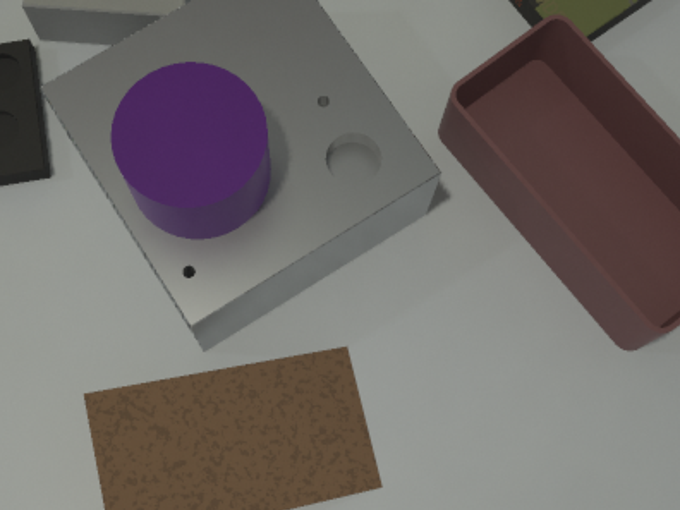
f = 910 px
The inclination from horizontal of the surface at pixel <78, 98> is 0 deg.
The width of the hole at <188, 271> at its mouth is 0.005 m.
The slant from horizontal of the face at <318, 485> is 14 deg.
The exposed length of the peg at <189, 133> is 0.034 m.
